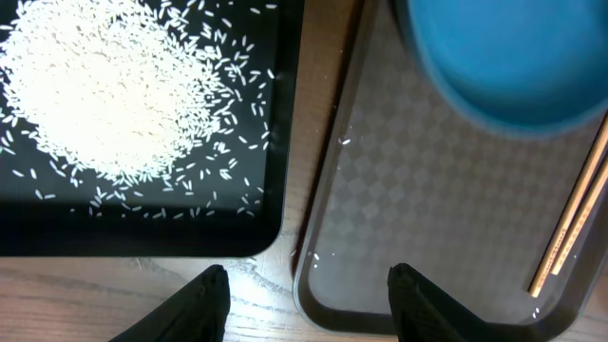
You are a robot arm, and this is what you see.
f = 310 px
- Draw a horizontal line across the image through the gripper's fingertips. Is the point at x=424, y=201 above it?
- Yes.
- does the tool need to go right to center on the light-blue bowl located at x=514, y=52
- yes
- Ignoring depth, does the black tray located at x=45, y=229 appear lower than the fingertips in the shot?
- No.
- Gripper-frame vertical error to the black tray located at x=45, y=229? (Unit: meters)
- In the gripper's frame, the vertical correction needed to align with the black tray located at x=45, y=229 is 0.05 m down.
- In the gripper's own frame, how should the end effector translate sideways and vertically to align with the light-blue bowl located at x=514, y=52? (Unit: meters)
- The gripper should go 0.16 m to the right and 0.05 m up.
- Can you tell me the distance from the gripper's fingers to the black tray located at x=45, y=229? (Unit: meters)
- I estimate 0.20 m.
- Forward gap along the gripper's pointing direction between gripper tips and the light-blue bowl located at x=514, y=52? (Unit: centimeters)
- Around 19 cm to go.
